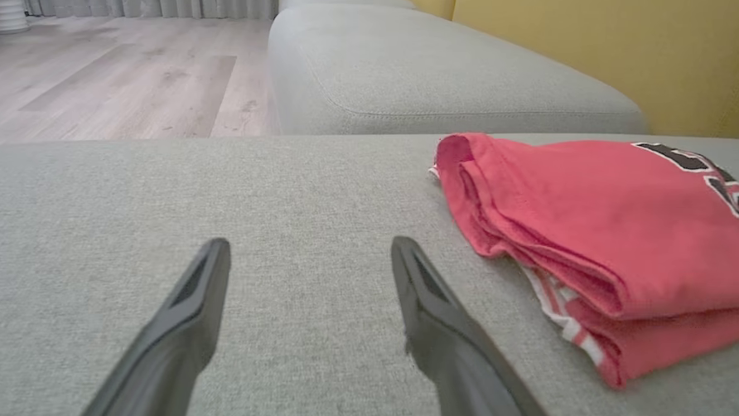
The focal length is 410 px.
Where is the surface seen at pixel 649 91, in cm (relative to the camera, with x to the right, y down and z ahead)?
(48.1, -20.2, 76.8)

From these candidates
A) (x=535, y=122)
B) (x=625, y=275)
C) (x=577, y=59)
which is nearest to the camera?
(x=625, y=275)

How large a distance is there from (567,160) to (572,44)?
2.718ft

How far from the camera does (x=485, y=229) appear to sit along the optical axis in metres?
0.235

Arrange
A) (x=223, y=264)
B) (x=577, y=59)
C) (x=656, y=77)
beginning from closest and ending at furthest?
(x=223, y=264) < (x=656, y=77) < (x=577, y=59)

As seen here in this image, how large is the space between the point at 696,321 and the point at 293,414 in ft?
0.582

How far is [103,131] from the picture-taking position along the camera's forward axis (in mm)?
1191

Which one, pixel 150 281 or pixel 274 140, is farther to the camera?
pixel 274 140

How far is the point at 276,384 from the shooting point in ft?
0.499

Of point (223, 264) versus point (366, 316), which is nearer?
point (223, 264)

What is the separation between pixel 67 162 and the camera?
298 mm

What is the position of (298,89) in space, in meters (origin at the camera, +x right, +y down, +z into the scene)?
(-0.137, -0.230, 0.774)

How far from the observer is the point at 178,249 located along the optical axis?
0.209 metres

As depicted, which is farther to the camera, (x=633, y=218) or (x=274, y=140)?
(x=274, y=140)

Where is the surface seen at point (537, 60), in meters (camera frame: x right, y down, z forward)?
(0.322, -0.288, 0.843)

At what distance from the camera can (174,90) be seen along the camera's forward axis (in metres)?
1.580

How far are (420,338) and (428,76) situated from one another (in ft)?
2.044

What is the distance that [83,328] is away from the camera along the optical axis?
0.159m

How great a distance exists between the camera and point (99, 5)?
2942 millimetres

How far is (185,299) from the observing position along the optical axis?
80 millimetres

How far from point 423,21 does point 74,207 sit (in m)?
1.058

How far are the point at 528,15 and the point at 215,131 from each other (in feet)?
3.120

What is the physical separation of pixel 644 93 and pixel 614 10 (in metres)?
0.193
